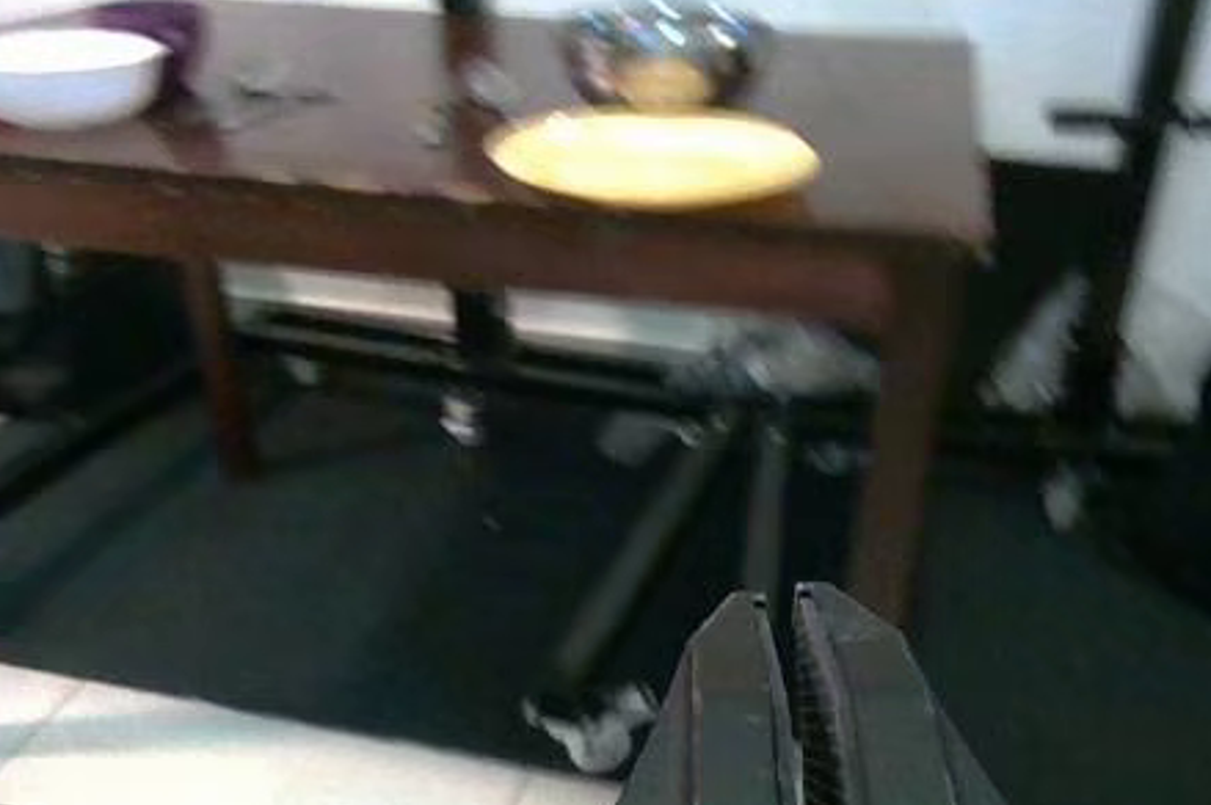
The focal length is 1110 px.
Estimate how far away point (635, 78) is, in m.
0.72
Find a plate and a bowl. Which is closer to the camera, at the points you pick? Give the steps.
Plate: at (608, 155), depth ≈ 66.8 cm
Bowl: at (31, 78), depth ≈ 74.7 cm
Compare the depths: 66.8 < 74.7
Closer: plate
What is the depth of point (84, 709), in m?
1.09
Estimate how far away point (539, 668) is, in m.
1.13
